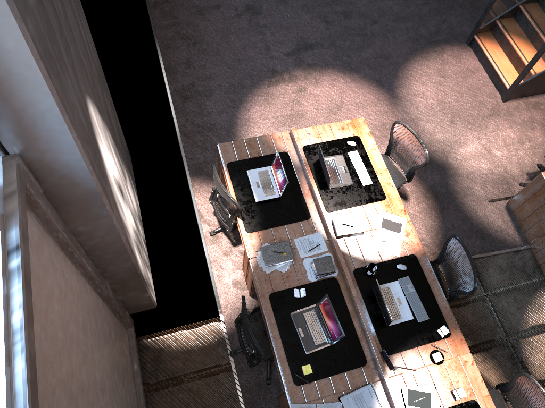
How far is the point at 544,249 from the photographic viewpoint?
5495 millimetres

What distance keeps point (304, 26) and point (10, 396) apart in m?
6.54

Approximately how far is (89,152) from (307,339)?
2.60 m

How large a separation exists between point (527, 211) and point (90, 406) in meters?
5.16

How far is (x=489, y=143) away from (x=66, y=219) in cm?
556

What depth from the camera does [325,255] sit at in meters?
4.63

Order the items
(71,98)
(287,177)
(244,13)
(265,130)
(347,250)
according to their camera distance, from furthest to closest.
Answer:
(244,13) → (265,130) → (287,177) → (347,250) → (71,98)

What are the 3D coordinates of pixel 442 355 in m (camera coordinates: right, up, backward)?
(1.54, -1.37, -4.28)

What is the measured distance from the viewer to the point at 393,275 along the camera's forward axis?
181 inches

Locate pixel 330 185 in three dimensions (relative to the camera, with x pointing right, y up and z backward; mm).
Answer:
(615, 199, -4978)

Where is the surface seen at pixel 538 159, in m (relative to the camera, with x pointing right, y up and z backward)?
(3.57, 0.60, -6.34)

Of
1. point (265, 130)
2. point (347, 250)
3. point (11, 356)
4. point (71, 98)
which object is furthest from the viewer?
point (265, 130)

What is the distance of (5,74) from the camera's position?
1.79 metres

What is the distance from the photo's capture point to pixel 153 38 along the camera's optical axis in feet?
22.2

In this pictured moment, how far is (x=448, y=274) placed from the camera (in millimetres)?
4775

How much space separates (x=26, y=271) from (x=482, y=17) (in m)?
6.98

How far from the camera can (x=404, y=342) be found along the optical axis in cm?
430

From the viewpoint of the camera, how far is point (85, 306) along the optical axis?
3153 millimetres

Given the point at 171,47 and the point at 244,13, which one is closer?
the point at 171,47

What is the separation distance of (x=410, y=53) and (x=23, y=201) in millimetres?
6286

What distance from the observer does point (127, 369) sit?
4.28 meters

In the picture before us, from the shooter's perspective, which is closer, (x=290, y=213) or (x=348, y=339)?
(x=348, y=339)

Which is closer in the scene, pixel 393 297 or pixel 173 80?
pixel 393 297
